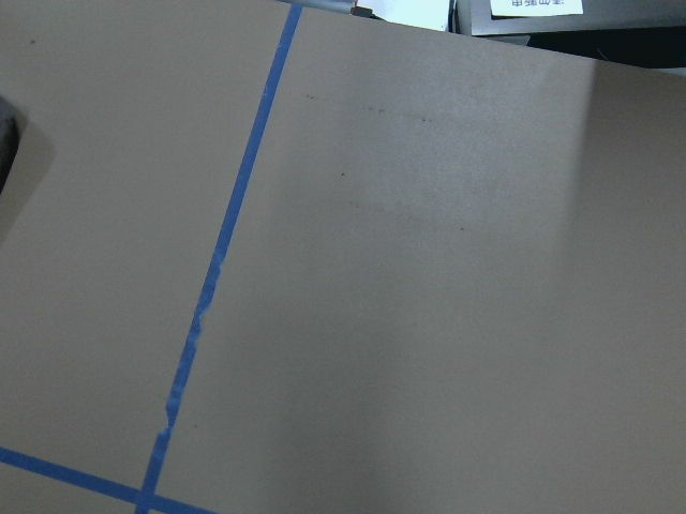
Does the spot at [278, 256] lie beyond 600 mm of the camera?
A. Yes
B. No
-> B. No
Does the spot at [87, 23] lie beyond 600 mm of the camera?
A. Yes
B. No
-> B. No
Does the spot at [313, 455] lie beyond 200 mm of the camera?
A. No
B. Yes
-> B. Yes
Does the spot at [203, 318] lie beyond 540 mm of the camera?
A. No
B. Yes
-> A. No
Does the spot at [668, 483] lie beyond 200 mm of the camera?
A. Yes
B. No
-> A. Yes
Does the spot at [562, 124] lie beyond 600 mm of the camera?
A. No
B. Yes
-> A. No
